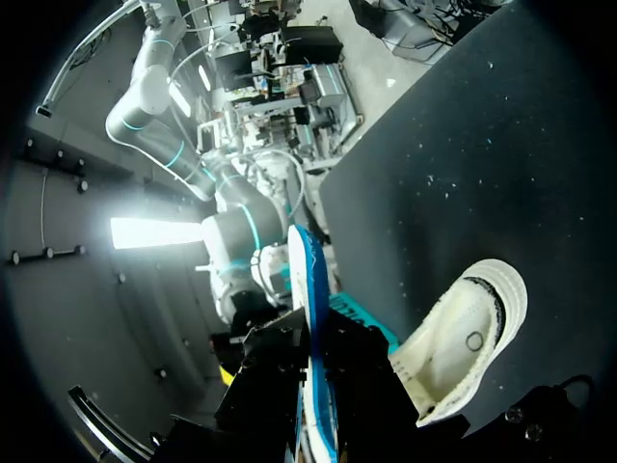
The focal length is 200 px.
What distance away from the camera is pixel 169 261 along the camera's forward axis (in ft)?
9.75

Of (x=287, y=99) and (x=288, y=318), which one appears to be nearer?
(x=288, y=318)

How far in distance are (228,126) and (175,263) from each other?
2920mm

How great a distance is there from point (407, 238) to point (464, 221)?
0.11 m

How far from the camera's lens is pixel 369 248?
1.342ft

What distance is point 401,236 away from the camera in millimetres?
279

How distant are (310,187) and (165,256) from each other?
309.6cm

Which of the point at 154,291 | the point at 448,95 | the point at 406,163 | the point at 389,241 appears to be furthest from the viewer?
the point at 154,291

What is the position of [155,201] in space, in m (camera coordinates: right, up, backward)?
(-2.705, 0.615, -2.662)

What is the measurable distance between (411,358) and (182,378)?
3745mm

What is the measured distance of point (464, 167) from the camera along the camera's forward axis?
13.7cm

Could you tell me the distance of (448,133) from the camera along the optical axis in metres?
0.14

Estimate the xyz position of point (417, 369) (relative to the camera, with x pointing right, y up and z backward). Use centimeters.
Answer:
(9.9, -12.7, -14.7)

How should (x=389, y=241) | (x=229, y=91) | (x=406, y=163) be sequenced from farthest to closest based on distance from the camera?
(x=229, y=91) > (x=389, y=241) > (x=406, y=163)

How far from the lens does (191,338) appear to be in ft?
9.81

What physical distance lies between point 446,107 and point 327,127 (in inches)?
92.12

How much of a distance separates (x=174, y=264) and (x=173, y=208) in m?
1.09

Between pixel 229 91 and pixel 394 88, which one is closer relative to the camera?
pixel 394 88

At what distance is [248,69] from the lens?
1467 mm

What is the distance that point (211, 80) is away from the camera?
3.73m

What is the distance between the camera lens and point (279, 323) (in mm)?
92

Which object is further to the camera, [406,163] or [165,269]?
[165,269]

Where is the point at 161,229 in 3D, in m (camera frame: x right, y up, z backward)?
(-1.828, 0.097, -1.937)
